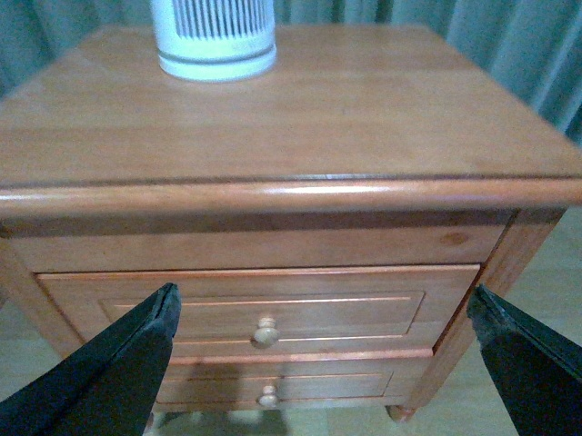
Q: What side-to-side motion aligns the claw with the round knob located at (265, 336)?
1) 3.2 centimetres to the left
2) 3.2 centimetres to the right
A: 1
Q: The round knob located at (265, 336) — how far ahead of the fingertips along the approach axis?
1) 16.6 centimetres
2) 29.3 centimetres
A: 1
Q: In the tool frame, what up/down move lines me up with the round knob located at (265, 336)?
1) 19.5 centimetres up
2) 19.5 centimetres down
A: 2
